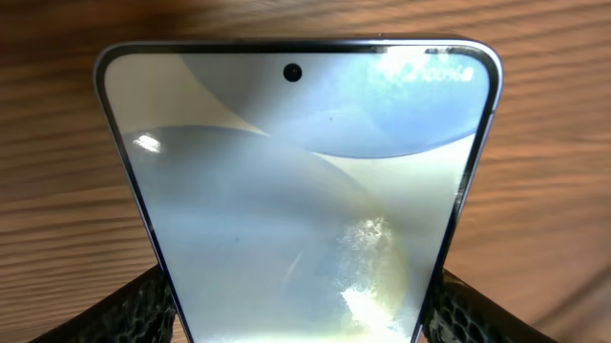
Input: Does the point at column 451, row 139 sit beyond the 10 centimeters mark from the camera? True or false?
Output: false
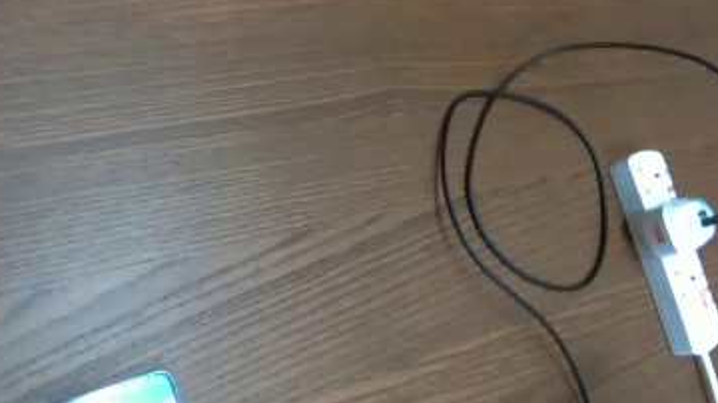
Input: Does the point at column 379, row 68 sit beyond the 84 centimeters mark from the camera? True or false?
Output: false
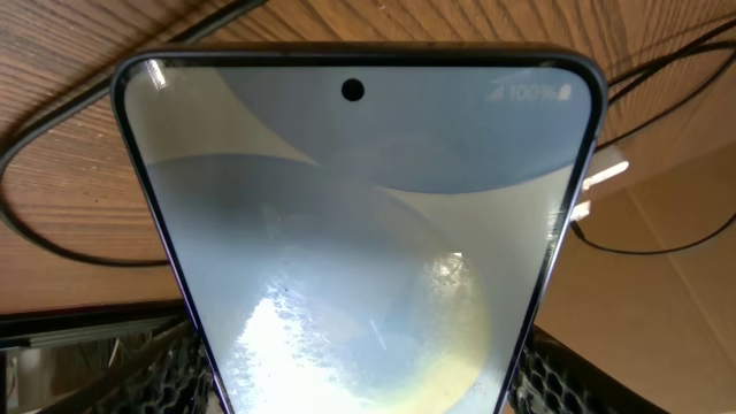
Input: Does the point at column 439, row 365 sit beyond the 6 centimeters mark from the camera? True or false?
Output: true
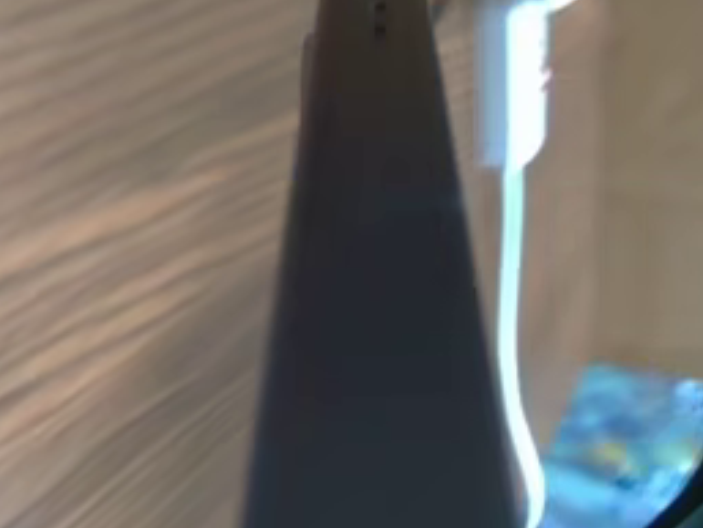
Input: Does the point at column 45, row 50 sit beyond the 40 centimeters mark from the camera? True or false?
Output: false
